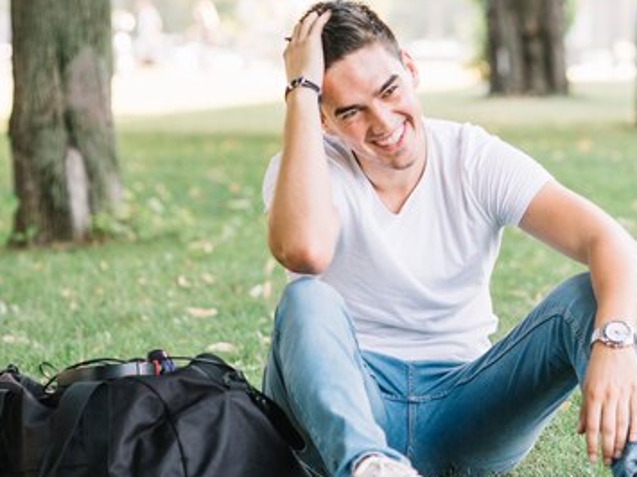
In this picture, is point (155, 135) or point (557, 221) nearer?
point (557, 221)

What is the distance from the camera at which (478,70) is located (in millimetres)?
39847

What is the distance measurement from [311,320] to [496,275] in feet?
15.8

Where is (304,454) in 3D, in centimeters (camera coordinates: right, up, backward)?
(-4, -57, -424)

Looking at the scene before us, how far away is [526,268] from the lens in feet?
29.0

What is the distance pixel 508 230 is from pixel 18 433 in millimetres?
6883

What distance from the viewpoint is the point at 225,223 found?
35.7 feet

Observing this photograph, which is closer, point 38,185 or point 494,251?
point 494,251

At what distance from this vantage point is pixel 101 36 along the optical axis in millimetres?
9753

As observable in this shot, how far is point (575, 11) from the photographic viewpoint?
38.8 m

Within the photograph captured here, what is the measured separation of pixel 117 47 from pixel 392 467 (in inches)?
1912

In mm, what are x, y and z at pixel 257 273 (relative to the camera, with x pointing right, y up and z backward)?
(-330, -189, -8668)

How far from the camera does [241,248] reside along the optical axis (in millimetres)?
9672

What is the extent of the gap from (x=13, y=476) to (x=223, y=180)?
10.1 m

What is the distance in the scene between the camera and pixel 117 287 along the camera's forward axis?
26.4ft

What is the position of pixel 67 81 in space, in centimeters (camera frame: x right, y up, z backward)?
(-151, 95, -962)

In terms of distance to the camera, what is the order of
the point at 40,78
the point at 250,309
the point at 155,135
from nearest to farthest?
the point at 250,309
the point at 40,78
the point at 155,135

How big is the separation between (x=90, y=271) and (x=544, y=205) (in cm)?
486

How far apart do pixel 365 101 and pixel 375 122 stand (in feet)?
0.20

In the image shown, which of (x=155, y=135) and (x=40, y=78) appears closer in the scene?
(x=40, y=78)

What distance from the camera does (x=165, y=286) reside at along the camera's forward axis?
26.8ft

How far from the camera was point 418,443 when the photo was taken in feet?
14.1

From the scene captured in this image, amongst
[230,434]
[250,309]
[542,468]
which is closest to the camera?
[230,434]
